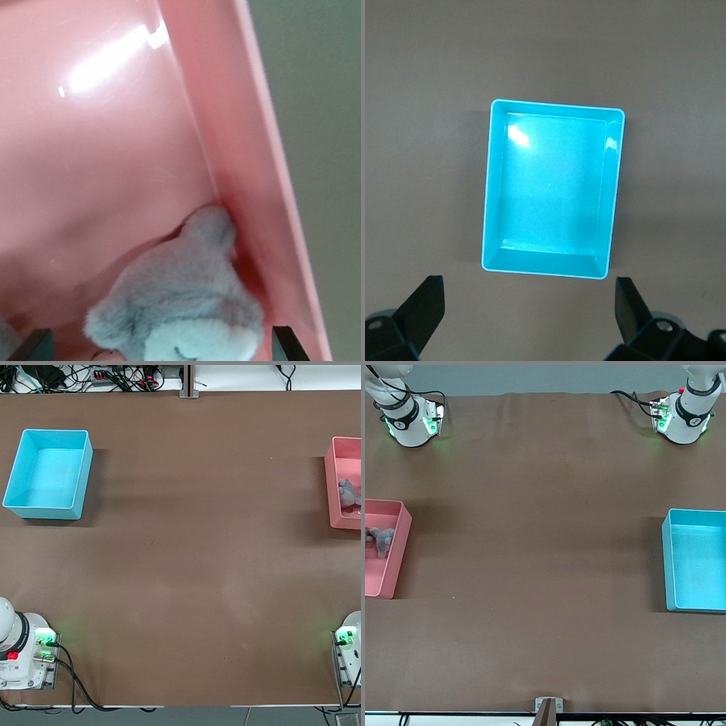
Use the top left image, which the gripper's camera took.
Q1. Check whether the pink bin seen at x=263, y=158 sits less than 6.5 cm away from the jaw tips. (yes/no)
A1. No.

